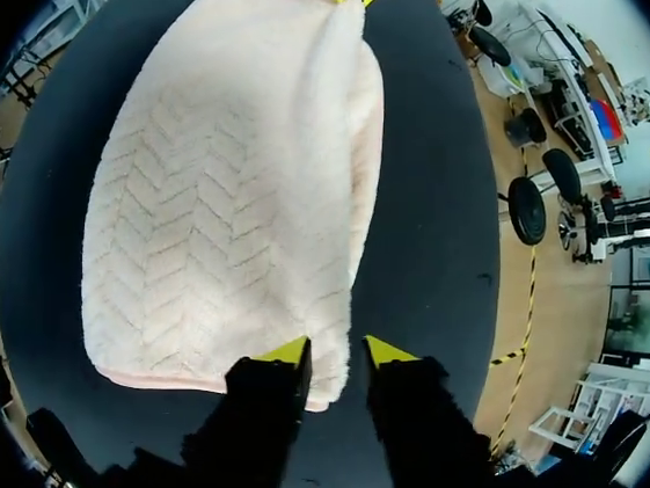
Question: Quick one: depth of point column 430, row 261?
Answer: 19.2 cm

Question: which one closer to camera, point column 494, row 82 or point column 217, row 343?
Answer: Point column 217, row 343

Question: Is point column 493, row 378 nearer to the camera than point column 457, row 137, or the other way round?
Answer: Point column 457, row 137

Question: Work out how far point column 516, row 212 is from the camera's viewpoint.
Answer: 70.9 cm

